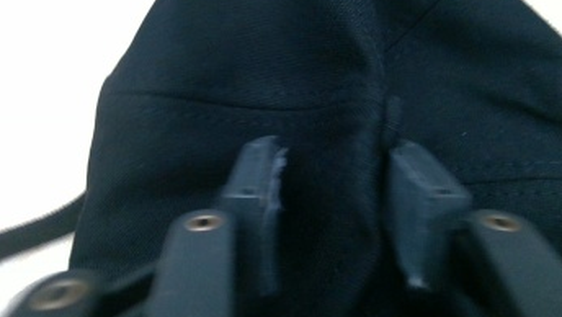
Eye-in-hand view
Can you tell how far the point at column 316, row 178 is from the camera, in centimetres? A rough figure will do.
Somewhere near 10 cm.
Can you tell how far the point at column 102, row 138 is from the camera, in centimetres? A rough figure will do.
Somewhere near 11 cm.
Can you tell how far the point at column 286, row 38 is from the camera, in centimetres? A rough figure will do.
Somewhere near 12 cm.
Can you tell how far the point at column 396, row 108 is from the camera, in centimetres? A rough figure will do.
Somewhere near 12 cm.
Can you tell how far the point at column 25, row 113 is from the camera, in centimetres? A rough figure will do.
Somewhere near 18 cm.
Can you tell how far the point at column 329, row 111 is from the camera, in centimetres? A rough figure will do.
Somewhere near 11 cm.
